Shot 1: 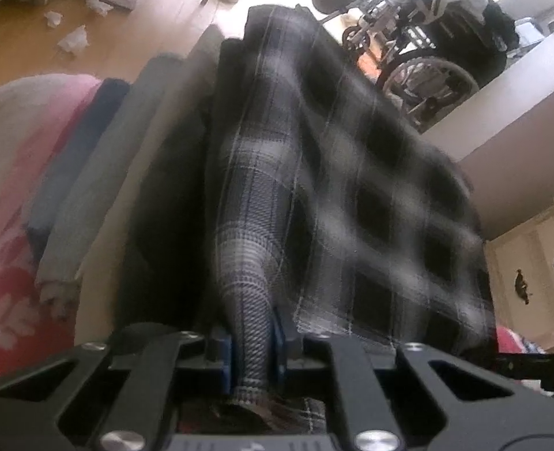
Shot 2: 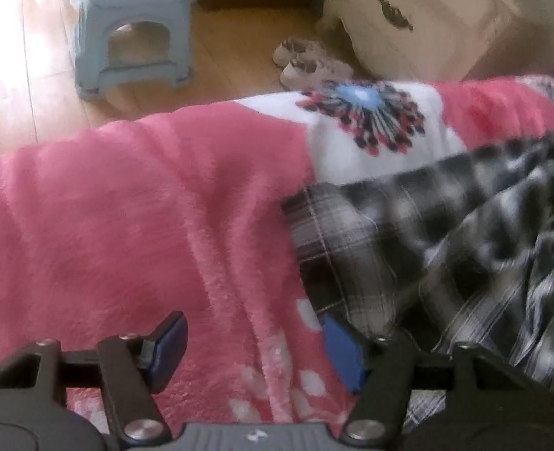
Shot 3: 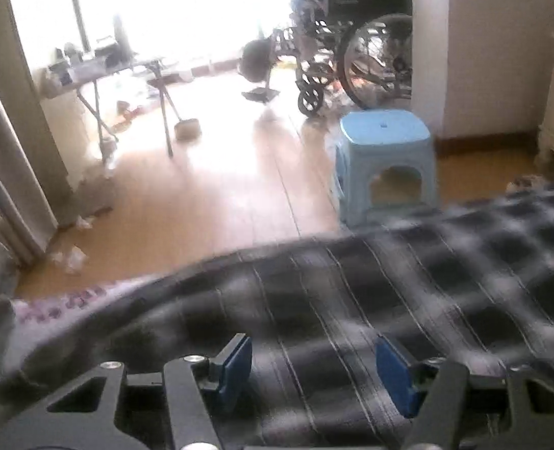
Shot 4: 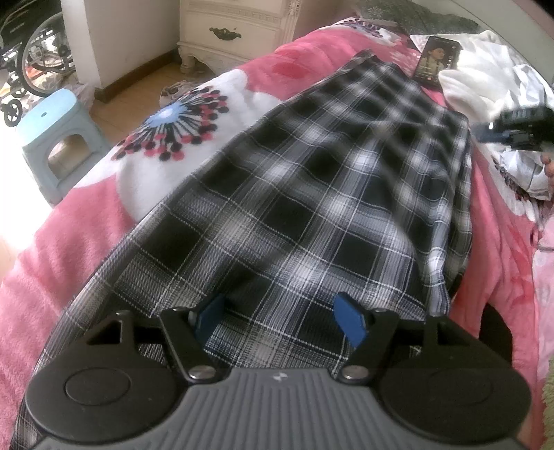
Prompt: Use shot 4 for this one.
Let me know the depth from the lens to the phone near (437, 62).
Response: 0.36 meters

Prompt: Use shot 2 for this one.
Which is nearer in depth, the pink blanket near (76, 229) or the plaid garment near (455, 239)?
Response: the pink blanket

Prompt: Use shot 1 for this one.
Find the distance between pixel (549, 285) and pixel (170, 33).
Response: 1.63 meters

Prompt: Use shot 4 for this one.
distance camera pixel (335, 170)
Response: 0.21 meters

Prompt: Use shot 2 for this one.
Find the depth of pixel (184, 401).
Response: 0.16 meters

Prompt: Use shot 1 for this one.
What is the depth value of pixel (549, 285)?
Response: 1.36 meters

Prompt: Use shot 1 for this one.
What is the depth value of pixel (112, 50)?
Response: 1.12 meters

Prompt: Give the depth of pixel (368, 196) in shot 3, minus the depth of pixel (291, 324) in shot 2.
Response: 0.82 meters

